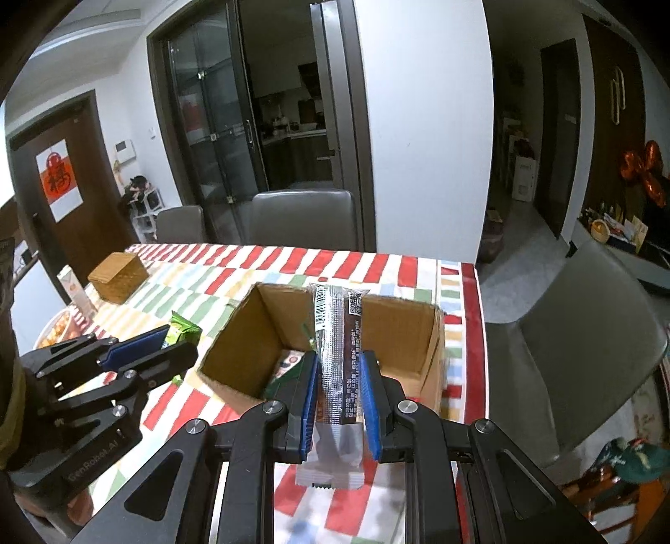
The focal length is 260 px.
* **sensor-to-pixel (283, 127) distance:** 10.5 ft.
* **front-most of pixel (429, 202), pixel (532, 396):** Pixel (532, 396).
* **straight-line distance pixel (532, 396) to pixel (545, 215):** 9.0 ft.
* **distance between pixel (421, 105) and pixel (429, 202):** 1.6 ft.
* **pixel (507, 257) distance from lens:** 5.7 ft.
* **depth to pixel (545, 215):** 7.2 ft.
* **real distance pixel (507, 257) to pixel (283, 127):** 11.0 ft.
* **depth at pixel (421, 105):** 2.9 ft.
